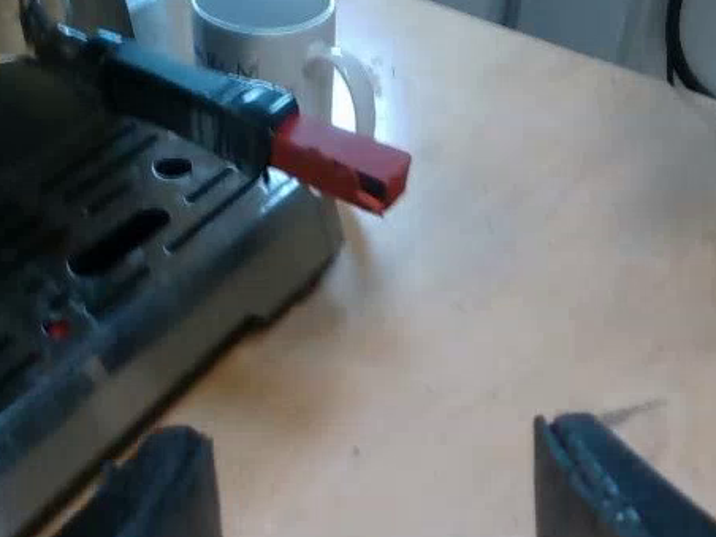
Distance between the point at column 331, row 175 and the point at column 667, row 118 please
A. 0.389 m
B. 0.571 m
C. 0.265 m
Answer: A
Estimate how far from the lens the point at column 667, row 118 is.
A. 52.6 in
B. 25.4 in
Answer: B
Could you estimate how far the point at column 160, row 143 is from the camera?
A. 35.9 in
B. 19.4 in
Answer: B
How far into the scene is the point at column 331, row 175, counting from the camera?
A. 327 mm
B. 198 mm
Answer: A
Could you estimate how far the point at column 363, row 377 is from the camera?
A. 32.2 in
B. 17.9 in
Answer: B
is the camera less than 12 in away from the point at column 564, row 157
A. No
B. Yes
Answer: A
